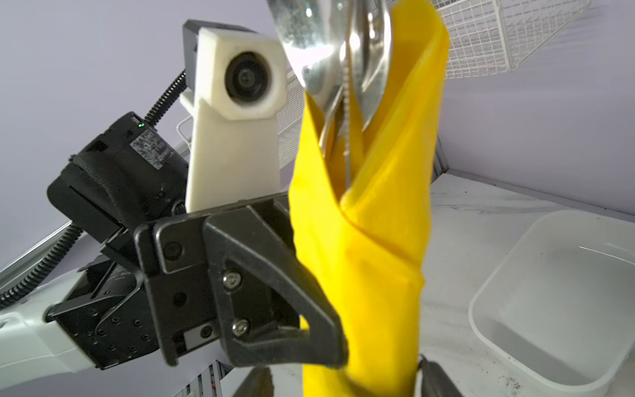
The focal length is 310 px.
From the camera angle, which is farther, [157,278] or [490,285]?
[490,285]

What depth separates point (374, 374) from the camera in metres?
0.090

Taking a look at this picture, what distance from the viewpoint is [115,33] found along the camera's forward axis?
52.0cm

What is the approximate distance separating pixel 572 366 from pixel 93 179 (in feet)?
1.706

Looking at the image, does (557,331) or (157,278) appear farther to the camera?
(557,331)

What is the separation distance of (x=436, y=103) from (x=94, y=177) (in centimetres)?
19.2

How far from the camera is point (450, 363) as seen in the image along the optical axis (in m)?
0.443

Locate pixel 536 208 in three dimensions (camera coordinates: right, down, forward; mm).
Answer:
(422, 18, 559)

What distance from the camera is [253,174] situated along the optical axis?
0.166 metres

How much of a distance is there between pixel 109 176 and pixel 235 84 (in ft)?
0.340

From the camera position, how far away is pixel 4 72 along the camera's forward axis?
1.591 ft

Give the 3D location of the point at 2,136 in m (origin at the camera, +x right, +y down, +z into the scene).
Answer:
(-0.468, -0.086, 0.501)

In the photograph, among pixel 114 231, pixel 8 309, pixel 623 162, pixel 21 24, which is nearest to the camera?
pixel 114 231

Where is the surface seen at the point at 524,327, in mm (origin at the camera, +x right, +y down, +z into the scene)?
(297, 173, 416)

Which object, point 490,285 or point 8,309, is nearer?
point 8,309

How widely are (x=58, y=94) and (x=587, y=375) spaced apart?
821 mm

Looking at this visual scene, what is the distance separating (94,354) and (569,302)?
1.799 ft

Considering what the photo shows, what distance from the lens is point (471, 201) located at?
2.189 ft

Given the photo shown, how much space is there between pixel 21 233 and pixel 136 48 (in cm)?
33.7

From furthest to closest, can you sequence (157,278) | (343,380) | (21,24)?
1. (21,24)
2. (157,278)
3. (343,380)

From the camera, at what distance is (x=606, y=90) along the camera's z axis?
1.330 feet

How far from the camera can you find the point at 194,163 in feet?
0.488

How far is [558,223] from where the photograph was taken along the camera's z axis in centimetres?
45.2
